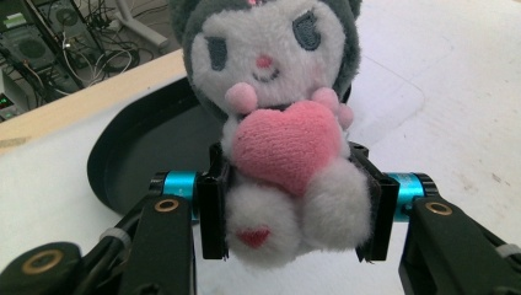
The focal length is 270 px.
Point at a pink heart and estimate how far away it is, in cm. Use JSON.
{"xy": [286, 141], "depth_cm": 7.2}
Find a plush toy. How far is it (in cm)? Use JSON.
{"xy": [272, 51], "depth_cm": 7.9}
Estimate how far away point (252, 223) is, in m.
0.074
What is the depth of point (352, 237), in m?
0.072
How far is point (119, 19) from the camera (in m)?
1.655
